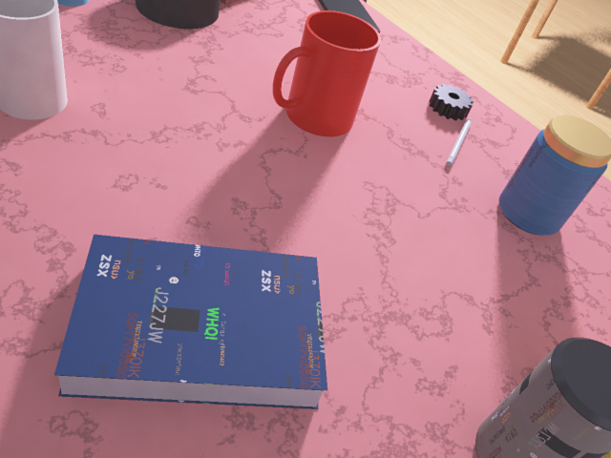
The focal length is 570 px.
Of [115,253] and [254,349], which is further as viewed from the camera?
[115,253]

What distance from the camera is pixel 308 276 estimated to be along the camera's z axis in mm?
482

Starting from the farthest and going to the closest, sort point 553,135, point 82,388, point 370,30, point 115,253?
1. point 370,30
2. point 553,135
3. point 115,253
4. point 82,388

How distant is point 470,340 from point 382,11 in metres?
2.170

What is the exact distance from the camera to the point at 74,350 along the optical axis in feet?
1.287

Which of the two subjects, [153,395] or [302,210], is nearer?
[153,395]

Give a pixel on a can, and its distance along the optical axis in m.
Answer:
[569,406], 0.342 m

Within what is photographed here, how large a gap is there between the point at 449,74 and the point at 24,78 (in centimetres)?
57.2

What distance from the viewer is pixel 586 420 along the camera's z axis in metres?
0.337

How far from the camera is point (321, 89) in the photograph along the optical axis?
2.070ft

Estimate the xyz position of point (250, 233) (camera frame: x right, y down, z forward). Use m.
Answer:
(-0.052, 0.004, 0.543)

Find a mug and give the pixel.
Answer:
[16,55]

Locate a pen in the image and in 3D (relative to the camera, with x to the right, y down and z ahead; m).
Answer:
[458,143], at (0.191, -0.106, 0.712)

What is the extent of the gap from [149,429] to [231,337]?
0.084 metres

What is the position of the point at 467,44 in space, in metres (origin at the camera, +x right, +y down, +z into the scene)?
(0.674, -0.769, 2.381)

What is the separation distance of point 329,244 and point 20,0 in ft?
1.256

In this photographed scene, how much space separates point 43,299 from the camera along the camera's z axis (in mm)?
449

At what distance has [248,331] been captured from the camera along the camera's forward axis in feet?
1.418

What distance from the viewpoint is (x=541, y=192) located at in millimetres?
591

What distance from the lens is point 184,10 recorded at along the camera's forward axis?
755mm
